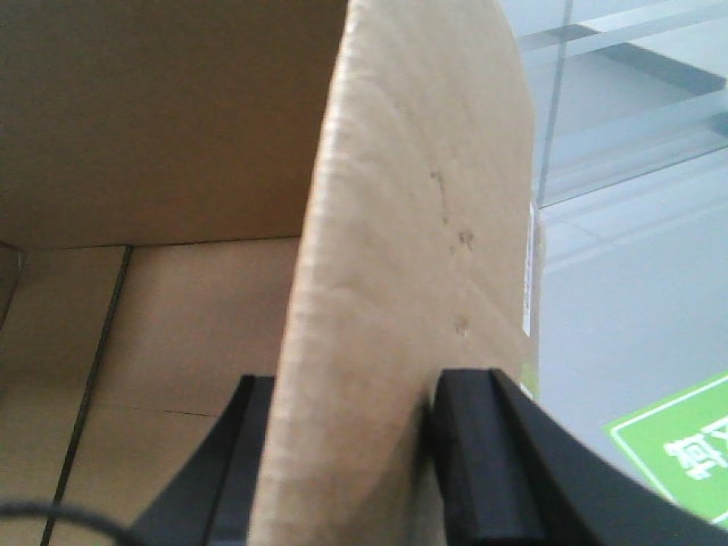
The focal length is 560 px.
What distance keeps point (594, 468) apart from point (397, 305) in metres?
0.043

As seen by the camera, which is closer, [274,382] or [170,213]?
[274,382]

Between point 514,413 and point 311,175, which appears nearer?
point 514,413

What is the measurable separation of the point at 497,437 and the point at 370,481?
0.071 feet

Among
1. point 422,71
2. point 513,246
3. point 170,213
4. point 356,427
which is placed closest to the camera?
point 356,427

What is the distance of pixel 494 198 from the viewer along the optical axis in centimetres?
16.4

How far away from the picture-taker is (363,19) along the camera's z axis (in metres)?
0.108

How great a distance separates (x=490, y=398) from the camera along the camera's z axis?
9.8cm

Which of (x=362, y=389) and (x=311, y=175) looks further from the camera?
(x=311, y=175)

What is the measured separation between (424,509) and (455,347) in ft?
0.110

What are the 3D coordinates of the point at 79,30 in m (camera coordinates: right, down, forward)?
(-0.110, -0.087, 0.217)

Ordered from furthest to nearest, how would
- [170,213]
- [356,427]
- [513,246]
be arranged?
[170,213]
[513,246]
[356,427]

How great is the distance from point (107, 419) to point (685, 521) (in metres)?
0.386

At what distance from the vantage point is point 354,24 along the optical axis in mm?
107

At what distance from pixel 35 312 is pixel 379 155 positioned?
0.435 m

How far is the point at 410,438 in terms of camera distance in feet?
0.339

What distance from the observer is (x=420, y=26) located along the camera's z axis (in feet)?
0.403

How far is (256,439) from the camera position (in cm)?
8.8

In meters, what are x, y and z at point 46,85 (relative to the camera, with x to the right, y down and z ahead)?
(-0.140, -0.075, 0.248)

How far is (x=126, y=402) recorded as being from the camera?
1.264 feet

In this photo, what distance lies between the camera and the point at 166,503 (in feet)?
0.246

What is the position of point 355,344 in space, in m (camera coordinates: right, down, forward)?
(-0.001, 0.014, 0.089)
